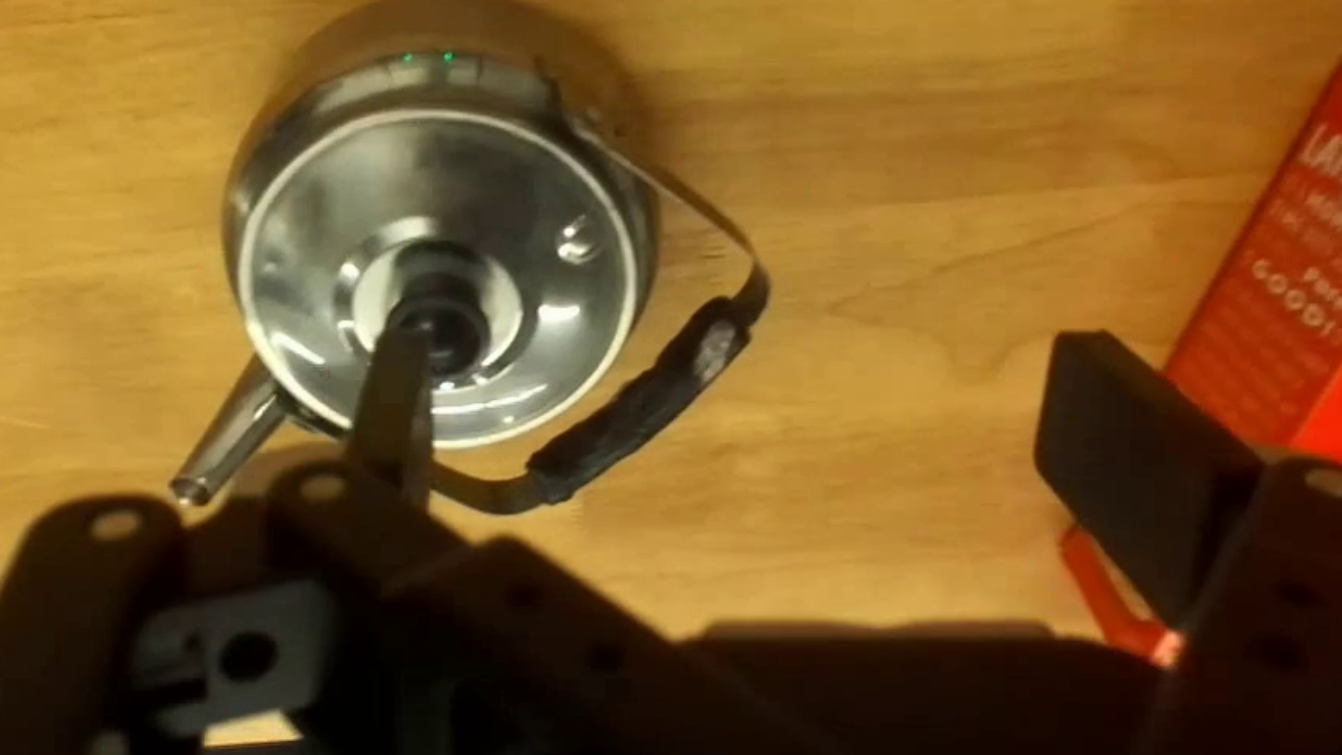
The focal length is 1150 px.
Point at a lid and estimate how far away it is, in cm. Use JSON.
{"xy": [436, 222], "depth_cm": 26.0}
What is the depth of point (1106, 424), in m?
0.143
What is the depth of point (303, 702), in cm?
11.5
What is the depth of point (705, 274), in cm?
36.2
